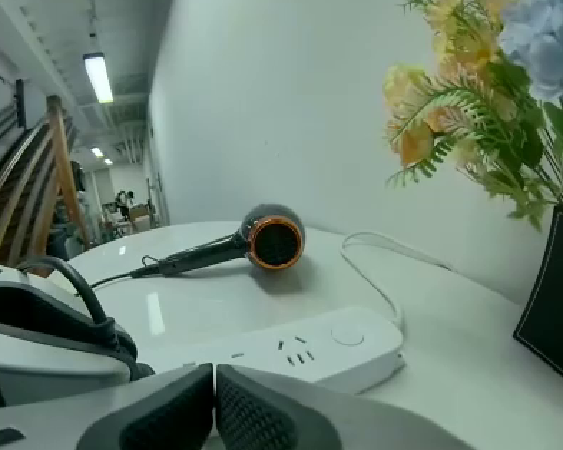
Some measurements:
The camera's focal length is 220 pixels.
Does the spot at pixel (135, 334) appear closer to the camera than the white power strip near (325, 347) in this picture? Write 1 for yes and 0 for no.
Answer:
0
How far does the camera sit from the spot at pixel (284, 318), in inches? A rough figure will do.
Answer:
8 inches
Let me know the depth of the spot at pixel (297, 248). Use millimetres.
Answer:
241 millimetres
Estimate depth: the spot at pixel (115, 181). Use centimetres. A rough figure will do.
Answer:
353 centimetres
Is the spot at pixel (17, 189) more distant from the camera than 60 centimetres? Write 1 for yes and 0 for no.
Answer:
1
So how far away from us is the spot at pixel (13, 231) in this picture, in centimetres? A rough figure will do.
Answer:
99 centimetres
